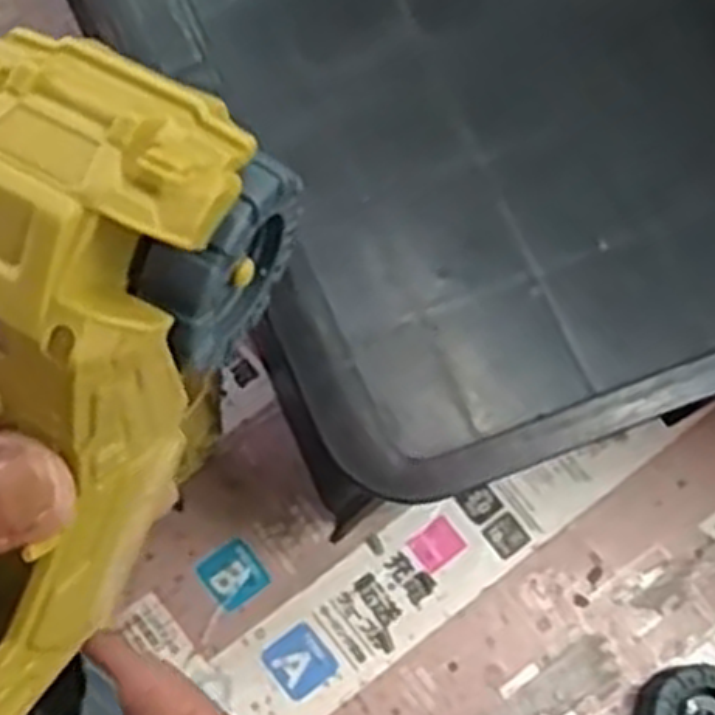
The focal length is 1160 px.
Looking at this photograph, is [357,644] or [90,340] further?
[357,644]

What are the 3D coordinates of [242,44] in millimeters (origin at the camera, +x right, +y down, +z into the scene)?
(-44, -117, 446)

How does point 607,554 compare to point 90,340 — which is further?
point 607,554

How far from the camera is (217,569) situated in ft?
1.25

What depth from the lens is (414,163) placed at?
44.8 cm

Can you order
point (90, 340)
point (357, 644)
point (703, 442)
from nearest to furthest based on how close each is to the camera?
1. point (90, 340)
2. point (357, 644)
3. point (703, 442)

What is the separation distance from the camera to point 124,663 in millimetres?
256

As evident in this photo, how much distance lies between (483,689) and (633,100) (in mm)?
233

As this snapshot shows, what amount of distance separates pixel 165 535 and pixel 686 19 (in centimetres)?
29.2

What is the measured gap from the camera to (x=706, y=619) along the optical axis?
0.41 m

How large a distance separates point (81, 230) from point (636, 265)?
1.026ft

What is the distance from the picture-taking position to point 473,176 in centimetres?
45.0

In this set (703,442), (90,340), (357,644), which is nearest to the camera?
(90,340)

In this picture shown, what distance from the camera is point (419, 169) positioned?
44.7 cm

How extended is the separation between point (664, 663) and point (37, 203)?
0.30m

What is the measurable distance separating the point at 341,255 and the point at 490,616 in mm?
138

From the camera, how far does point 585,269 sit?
1.469 feet

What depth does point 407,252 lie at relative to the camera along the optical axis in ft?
1.43

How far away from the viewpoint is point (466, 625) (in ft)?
1.29

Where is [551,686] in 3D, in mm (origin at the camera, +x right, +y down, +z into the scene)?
(64, 110, 393)

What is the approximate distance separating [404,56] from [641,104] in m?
0.09

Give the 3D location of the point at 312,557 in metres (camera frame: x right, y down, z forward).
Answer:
(-0.016, 0.068, 0.390)
